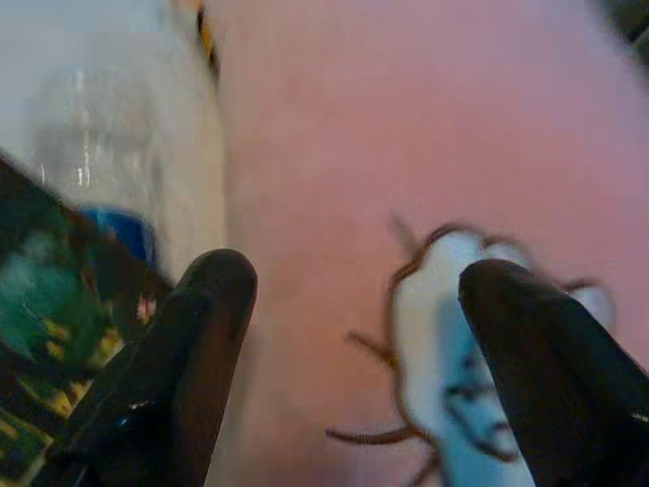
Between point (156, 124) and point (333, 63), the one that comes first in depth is point (333, 63).
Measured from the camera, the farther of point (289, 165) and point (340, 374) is point (289, 165).
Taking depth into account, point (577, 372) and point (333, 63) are 15.5 centimeters apart.
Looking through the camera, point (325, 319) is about 13.4 centimeters away.
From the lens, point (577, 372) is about 6.4 centimeters away.
